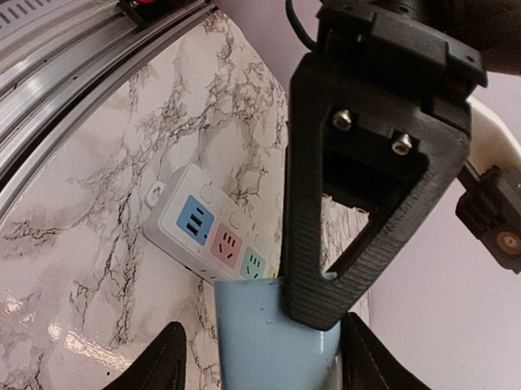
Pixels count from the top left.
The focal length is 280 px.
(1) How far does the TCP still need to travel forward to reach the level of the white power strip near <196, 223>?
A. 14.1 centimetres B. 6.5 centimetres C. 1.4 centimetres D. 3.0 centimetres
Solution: A.
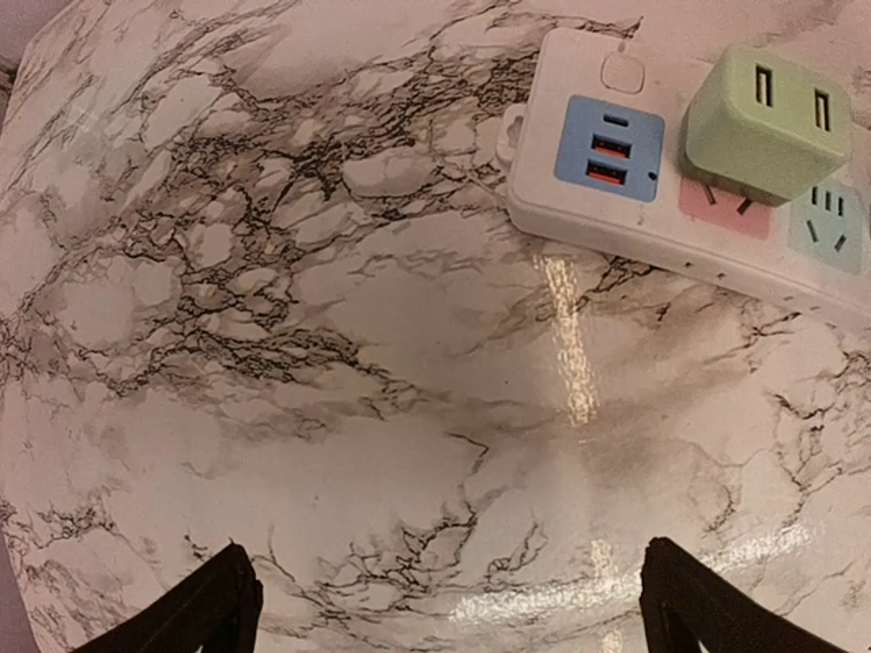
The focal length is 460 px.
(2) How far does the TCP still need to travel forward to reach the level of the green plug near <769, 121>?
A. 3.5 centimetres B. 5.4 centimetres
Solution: A.
